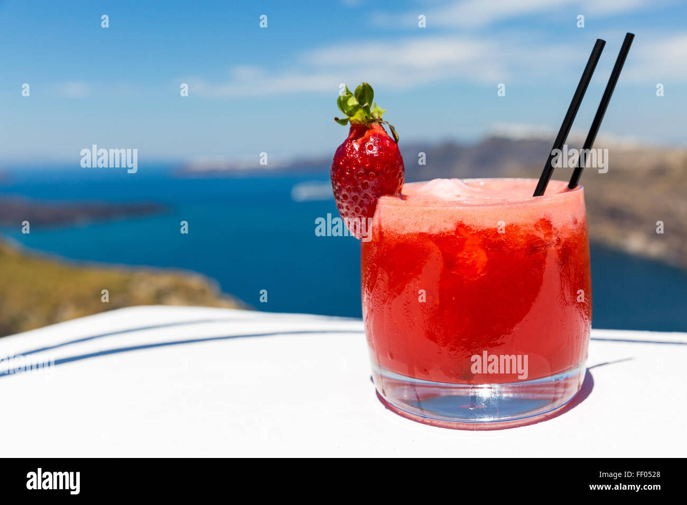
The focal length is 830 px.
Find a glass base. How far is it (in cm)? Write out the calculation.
Location: (477, 400)
Edge pixels: (380, 400), (578, 390)
Span in the image = sqrt((578 - 380)^2 + (400 - 390)^2) = 198 px
Physical span ≈ 7.4 cm
Distance = focal length * physical span / span in the image = 830 * 7.4 / 198 = 31.0 cm
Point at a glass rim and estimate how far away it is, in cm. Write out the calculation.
Location: (478, 202)
Edge pixels: (377, 202), (583, 189)
Span in the image = sqrt((583 - 377)^2 + (202 - 189)^2) = 206 px
Physical span ≈ 7.6 cm
Distance = focal length * physical span / span in the image = 830 * 7.6 / 206 = 30.6 cm
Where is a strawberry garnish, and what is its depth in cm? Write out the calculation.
Location: (364, 159)
Edge pixels: (360, 237), (365, 82)
Span in the image = sqrt((365 - 360)^2 + (237 - 82)^2) = 155 px
Physical span ≈ 6.1 cm
Distance = focal length * physical span / span in the image = 830 * 6.1 / 155 = 32.7 cm
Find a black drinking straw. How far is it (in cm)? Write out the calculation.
Location: (569, 115)
Edge pixels: (536, 195), (601, 40)
Span in the image = sqrt((601 - 536)^2 + (195 - 40)^2) = 168 px
Physical span ≈ 6.3 cm
Distance = focal length * physical span / span in the image = 830 * 6.3 / 168 = 31.1 cm
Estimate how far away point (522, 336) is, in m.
0.303
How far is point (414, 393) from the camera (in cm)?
31.7
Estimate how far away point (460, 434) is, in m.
0.307
